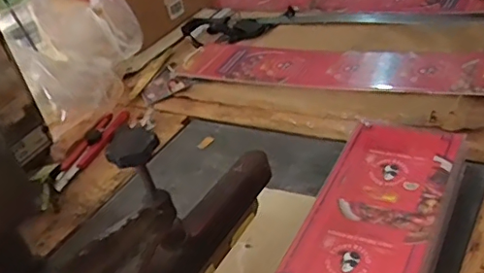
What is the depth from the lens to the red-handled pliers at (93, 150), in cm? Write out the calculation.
Edges: (123, 110), (54, 189)
True size across the line of sight ≈ 14.0 cm
Size in the image = sqrt((123 - 54)^2 + (189 - 110)^2) = 105 px
Focal length ≈ 540 px
Distance from the camera = focal length * true size / size in the image = 540 * 14.0 / 105 = 72.0 cm
